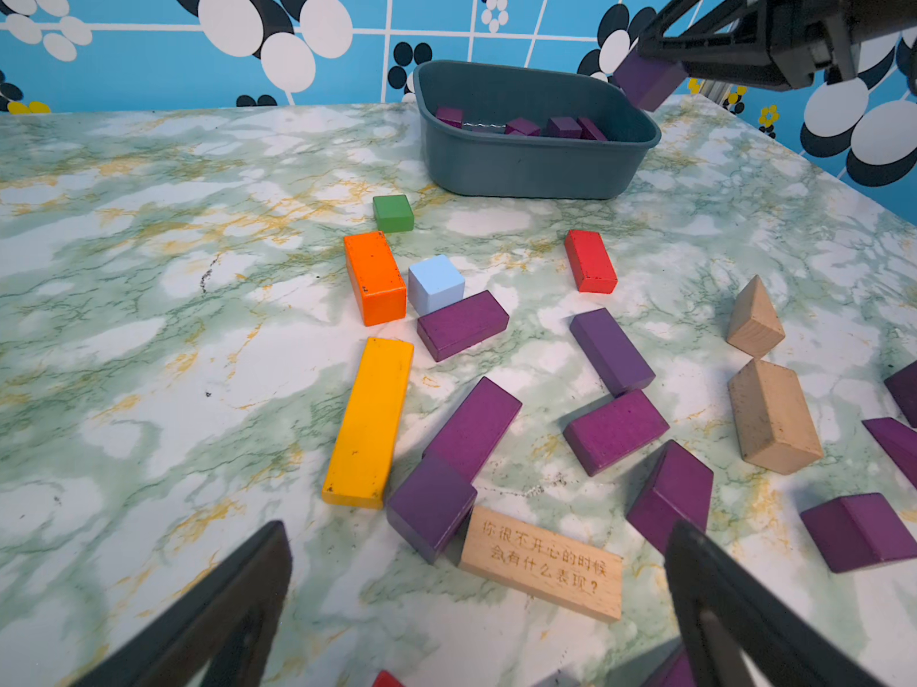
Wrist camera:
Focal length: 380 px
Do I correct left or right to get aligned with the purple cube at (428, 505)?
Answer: Left.
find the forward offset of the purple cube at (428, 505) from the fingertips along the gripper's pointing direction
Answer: 0.060 metres.
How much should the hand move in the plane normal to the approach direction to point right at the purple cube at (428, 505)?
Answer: Left by 0.019 metres and down by 0.063 metres.
